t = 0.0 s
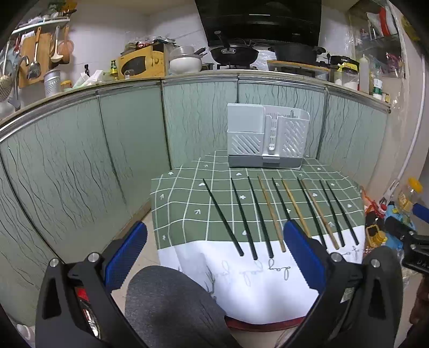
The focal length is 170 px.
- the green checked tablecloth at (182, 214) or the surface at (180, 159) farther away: surface at (180, 159)
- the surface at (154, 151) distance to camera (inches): 36.3
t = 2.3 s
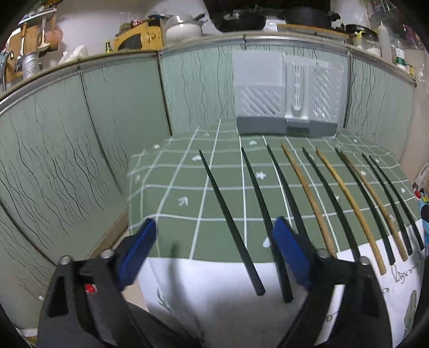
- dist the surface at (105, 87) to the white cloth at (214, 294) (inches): 27.6
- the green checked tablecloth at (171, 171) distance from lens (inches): 9.7
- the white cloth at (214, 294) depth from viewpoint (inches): 4.2
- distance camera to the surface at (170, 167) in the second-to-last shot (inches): 44.2
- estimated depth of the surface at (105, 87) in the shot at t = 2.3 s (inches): 18.0
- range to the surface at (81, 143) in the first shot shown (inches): 18.2
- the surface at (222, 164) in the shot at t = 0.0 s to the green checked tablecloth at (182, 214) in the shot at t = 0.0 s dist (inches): 9.4
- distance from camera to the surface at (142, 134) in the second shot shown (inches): 28.3
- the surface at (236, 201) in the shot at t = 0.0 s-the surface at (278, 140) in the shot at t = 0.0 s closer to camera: surface at (236, 201) in the shot at t = 0.0 s
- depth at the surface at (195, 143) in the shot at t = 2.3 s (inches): 12.6
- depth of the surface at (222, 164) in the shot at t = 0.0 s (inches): 20.3
